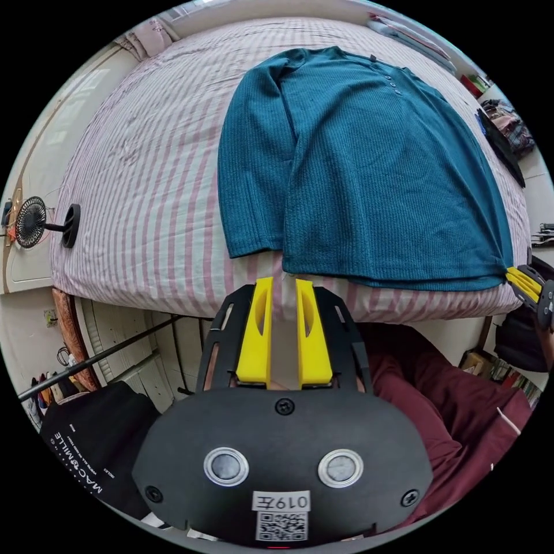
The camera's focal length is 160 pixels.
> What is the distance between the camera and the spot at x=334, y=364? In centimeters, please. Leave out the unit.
6.7
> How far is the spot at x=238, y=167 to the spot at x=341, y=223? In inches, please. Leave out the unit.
7.1
